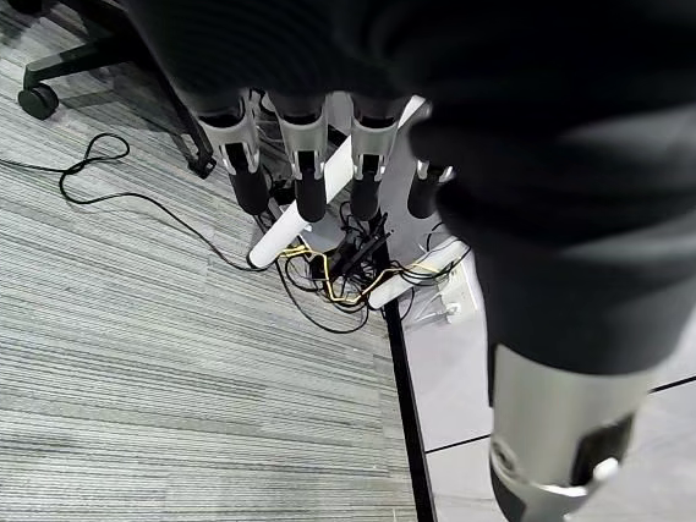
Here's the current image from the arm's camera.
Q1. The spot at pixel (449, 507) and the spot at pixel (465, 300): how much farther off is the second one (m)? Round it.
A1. roughly 0.17 meters

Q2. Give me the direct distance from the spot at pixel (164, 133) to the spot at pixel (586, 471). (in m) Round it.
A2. roughly 1.01 meters

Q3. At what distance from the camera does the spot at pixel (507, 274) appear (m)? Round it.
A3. roughly 0.06 meters

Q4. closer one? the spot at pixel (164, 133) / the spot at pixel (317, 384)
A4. the spot at pixel (317, 384)

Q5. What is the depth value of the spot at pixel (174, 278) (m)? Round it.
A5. roughly 0.72 meters

